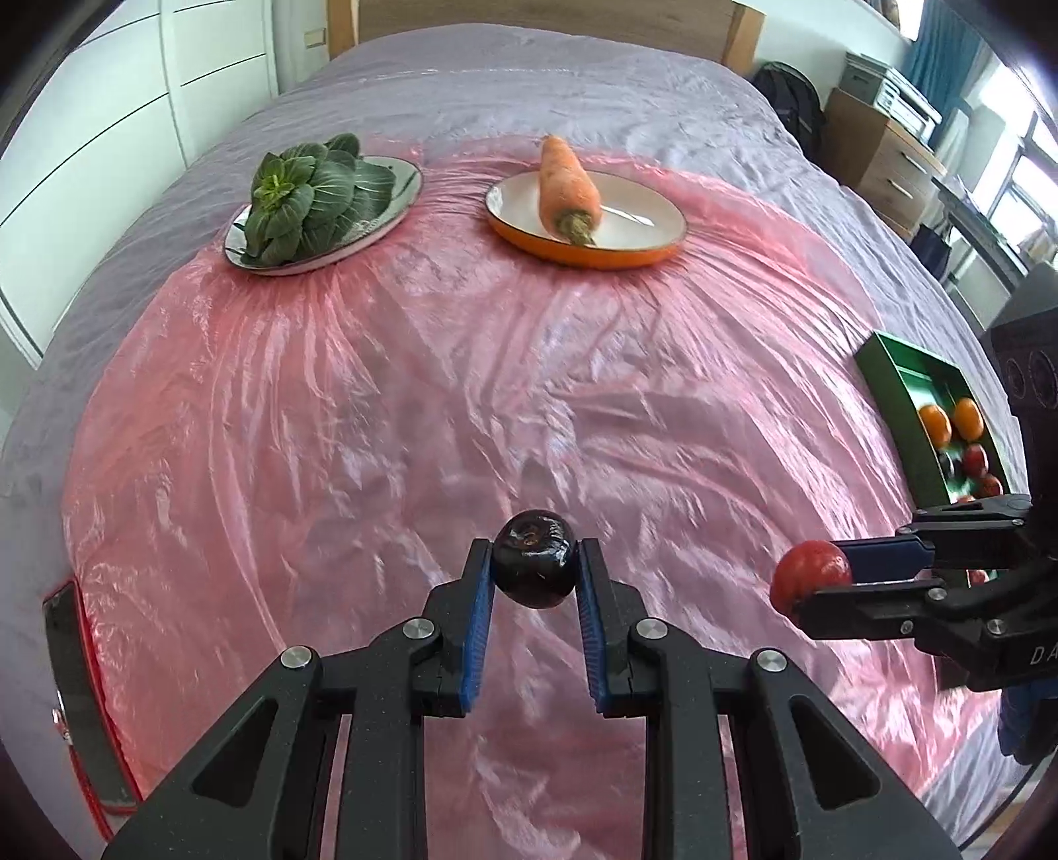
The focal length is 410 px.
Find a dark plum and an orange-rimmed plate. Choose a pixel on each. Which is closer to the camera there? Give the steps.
Dark plum: pixel (534, 559), depth ≈ 10.5 cm
Orange-rimmed plate: pixel (634, 219), depth ≈ 31.2 cm
Compare the depths: 10.5 < 31.2
Closer to the camera: dark plum
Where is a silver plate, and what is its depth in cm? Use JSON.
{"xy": [402, 192], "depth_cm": 28.9}
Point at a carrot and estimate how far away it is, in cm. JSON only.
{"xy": [568, 188], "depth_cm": 25.3}
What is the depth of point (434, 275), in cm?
24.9
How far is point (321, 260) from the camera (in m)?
0.246
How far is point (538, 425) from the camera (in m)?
0.198
